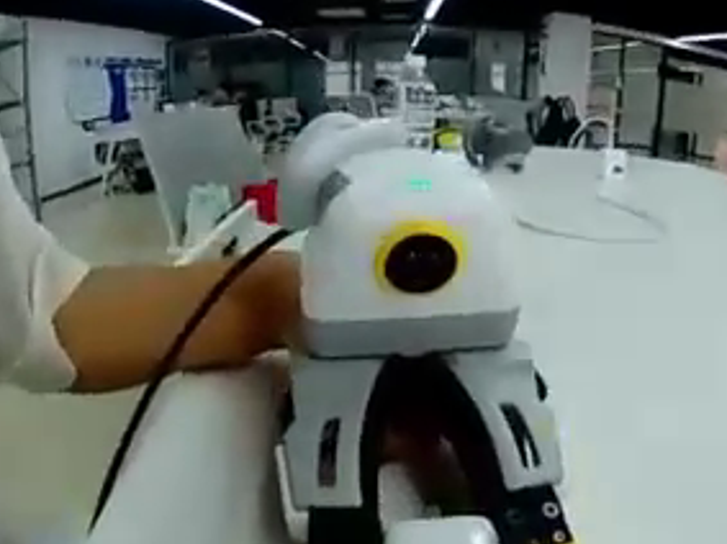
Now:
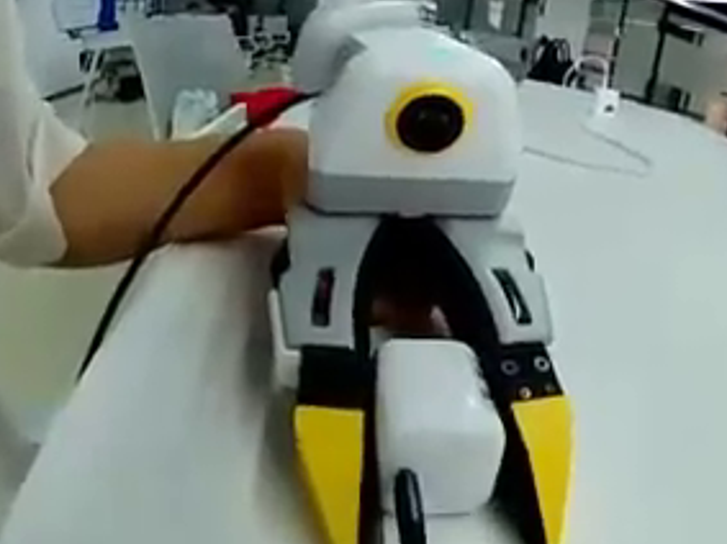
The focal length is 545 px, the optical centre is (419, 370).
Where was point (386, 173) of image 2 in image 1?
[382, 315]
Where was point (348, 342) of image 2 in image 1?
[355, 500]
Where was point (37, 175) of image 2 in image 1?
[37, 308]
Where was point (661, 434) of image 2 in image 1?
[681, 539]
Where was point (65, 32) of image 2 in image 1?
[79, 124]
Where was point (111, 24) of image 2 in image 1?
[123, 114]
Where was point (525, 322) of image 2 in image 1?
[533, 463]
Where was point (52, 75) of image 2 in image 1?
[70, 169]
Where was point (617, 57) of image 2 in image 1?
[622, 108]
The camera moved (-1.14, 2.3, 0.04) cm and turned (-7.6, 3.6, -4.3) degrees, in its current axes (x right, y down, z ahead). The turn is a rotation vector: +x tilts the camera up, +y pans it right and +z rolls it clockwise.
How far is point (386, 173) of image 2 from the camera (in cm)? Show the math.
In image 1: (382, 315)
Lens distortion: too large to triangulate
Depth ≈ 18.6 cm
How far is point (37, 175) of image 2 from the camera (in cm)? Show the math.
In image 1: (37, 308)
Lens distortion: too large to triangulate
Depth ≈ 26.4 cm
